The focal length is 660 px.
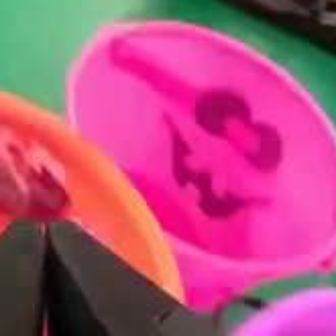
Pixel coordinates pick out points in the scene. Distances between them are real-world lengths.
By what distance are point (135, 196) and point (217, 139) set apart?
162 mm

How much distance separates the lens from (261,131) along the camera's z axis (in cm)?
40.1

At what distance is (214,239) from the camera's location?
1.423 ft

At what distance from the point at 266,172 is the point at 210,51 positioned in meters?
0.08

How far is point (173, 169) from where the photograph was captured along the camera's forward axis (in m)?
0.44

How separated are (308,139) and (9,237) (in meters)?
0.30

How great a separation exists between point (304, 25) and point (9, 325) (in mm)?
577

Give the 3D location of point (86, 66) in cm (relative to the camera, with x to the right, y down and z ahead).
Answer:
(-4.0, -5.0, 32.7)

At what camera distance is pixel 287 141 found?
0.39 meters

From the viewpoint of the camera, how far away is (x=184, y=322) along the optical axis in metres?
0.07

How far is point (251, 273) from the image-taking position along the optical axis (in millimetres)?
292

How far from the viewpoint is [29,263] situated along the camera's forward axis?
8.6 centimetres

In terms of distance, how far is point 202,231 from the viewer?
441 millimetres

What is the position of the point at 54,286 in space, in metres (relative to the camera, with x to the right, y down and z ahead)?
(-0.015, 0.016, 0.087)

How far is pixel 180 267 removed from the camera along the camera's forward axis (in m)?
0.29

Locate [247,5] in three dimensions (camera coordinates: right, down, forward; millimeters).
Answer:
(65, -142, 605)
